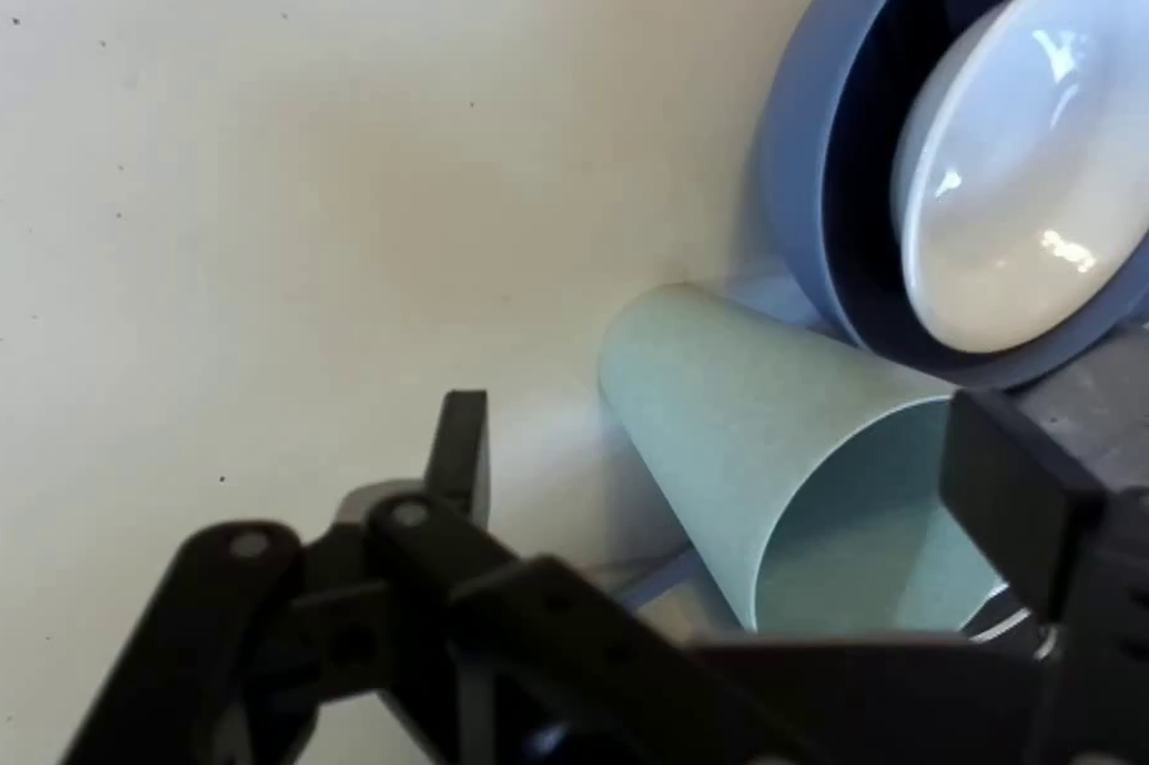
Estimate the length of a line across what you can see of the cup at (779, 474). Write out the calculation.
Real span ≈ 7.7 cm
Edges: (686, 532), (936, 379)
Span in pixels = √((936 − 686)² + (532 − 379)²) = 293 px
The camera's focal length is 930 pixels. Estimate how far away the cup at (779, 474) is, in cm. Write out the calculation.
Depth = focal length × real span / span in pixels = 930 × 7.7 / 293 = 24.4 cm
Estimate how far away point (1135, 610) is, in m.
0.091
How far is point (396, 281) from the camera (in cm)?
29.2
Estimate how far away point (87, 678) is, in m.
0.308
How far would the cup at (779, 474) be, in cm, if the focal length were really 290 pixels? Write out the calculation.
Depth = focal length × real span / span in pixels = 290 × 7.7 / 293 = 7.6 cm
